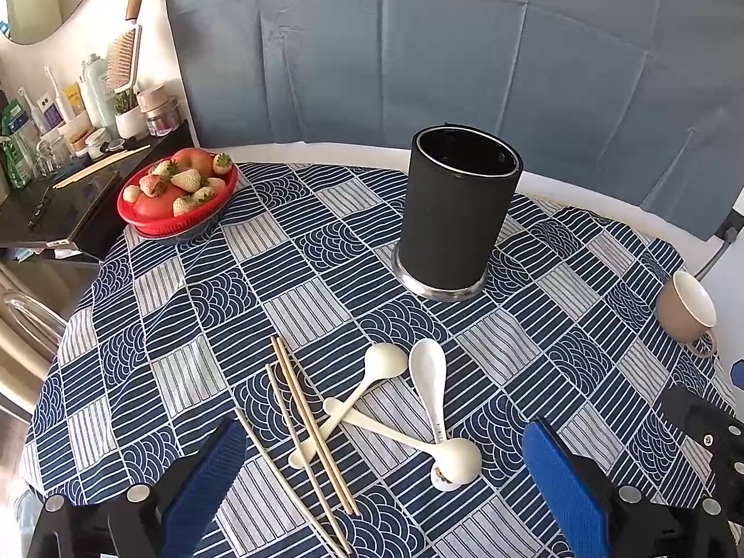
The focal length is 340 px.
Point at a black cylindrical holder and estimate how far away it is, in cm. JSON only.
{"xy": [462, 171], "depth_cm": 25.5}
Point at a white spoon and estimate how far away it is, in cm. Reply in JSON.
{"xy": [384, 360], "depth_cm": 32.1}
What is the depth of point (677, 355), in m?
0.36
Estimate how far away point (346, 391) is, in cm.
32.1
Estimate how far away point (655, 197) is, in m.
0.49
